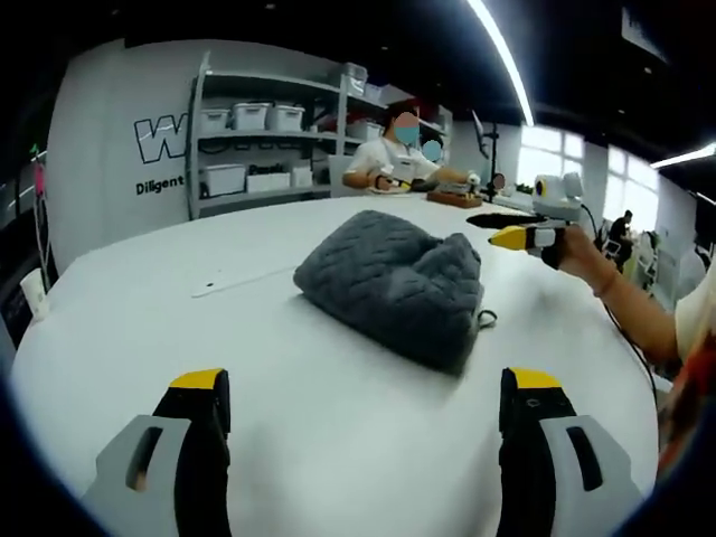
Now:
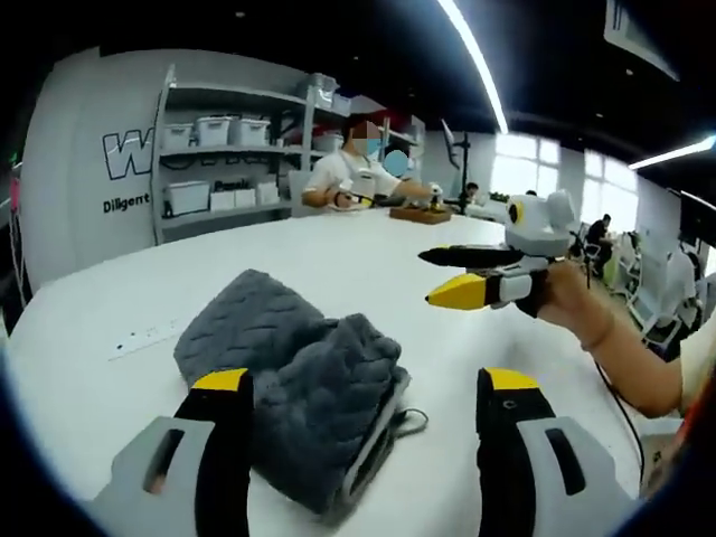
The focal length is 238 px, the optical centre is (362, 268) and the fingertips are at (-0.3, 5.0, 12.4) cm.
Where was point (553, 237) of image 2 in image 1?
[568, 205]
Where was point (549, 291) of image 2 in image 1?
[567, 247]
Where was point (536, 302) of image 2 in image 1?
[557, 257]
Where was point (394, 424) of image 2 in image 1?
[478, 318]
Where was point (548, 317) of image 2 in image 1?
[567, 268]
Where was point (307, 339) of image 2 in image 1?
[427, 247]
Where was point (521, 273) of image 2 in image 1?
[548, 228]
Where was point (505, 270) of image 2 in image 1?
[537, 225]
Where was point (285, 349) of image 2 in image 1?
[415, 252]
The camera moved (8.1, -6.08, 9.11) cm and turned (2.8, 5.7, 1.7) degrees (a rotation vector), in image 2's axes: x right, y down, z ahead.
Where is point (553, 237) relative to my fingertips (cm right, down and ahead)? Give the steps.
Match in image 1: (568, 205)
Lens distortion: too large to triangulate
Depth: about 18.6 cm
Right of the camera: about 19.7 cm
Down from the camera: about -3.1 cm
From the fingertips = (right, down, depth) - fingertips = (19.7, -3.1, 18.6) - (-0.3, 5.0, 12.4) = (20.0, -8.1, 6.2) cm
Between the fingers? no
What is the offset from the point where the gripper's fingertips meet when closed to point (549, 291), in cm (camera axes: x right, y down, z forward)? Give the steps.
Match in image 1: (567, 247)
Lens distortion: too large to triangulate
Depth: about 20.1 cm
Right of the camera: about 20.6 cm
Down from the camera: about 2.6 cm
From the fingertips = (right, down, depth) - fingertips = (20.6, 2.6, 20.1) - (-0.3, 5.0, 12.4) = (20.9, -2.4, 7.7) cm
Between the fingers? no
